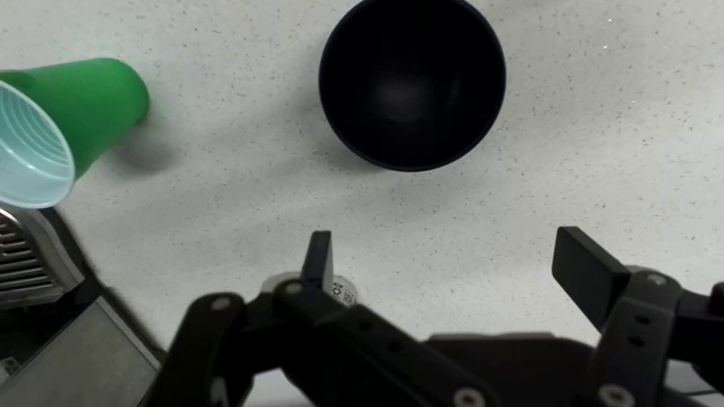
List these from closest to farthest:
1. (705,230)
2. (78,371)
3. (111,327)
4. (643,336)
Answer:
(643,336)
(705,230)
(78,371)
(111,327)

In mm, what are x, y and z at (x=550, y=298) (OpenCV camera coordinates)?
(194, 104, 433)

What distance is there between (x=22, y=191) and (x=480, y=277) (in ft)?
1.294

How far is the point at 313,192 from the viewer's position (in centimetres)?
39.4

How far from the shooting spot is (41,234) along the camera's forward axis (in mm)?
410

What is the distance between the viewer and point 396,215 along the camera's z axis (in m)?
0.398

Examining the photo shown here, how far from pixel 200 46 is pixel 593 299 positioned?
325 mm

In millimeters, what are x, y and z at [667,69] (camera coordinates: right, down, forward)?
(224, -96, 307)

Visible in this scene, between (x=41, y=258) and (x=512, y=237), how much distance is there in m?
0.467

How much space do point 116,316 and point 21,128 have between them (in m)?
0.259

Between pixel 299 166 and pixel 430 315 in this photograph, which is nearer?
pixel 299 166

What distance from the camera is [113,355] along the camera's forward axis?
18.35 inches

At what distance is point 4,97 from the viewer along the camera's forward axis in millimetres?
292

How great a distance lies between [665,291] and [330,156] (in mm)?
294

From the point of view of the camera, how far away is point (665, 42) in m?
0.298

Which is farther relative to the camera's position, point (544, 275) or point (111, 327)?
point (111, 327)

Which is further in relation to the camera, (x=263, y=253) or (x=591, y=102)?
(x=263, y=253)

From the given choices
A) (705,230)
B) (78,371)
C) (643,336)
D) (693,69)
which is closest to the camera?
(643,336)

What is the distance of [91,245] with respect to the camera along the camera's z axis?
18.00 inches

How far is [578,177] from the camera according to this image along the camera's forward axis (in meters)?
0.359

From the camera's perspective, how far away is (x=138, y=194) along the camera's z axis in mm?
415

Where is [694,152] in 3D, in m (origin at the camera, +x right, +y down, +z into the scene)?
(0.269, -0.038, 0.338)

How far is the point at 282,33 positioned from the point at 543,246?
30.5 cm
